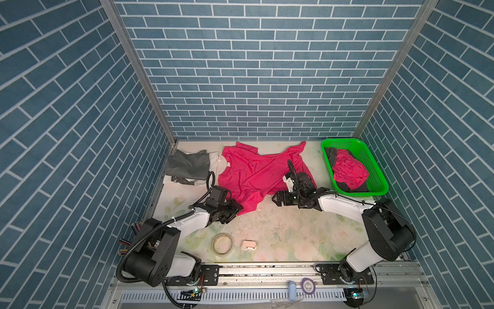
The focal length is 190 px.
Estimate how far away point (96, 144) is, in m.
0.66
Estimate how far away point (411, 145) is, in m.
0.81
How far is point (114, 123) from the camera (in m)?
0.75
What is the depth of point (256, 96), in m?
1.02
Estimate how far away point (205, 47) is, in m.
0.84
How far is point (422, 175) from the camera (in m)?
0.76
